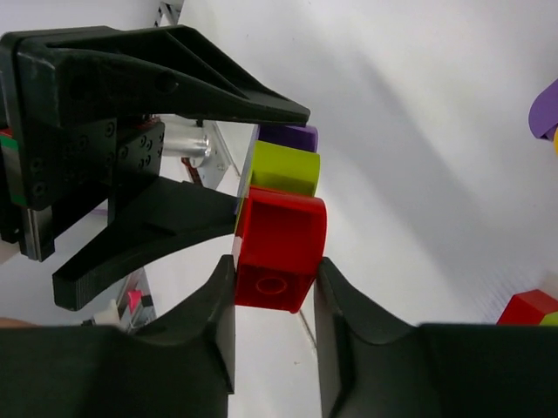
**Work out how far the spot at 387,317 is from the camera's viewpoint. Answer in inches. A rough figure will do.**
3 inches

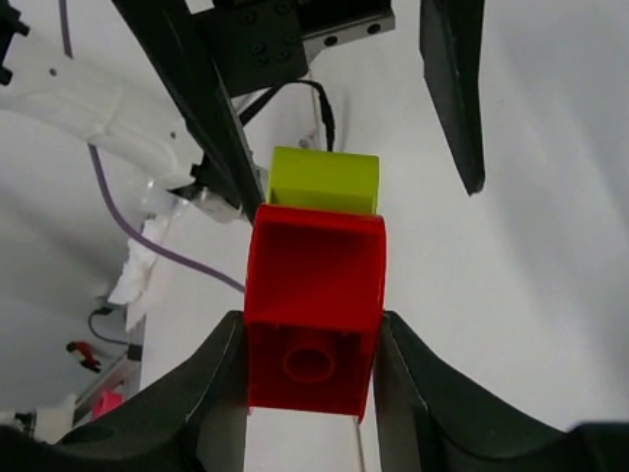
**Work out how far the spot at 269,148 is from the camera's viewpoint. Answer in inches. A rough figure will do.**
32 inches

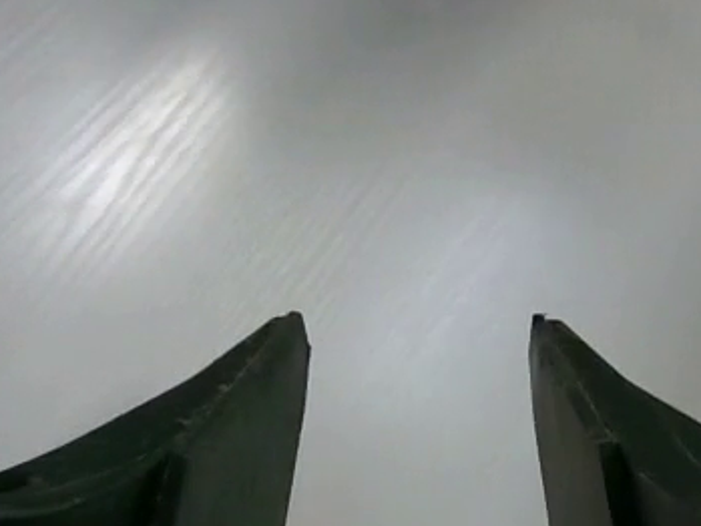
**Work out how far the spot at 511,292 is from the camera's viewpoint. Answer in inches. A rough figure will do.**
13 inches

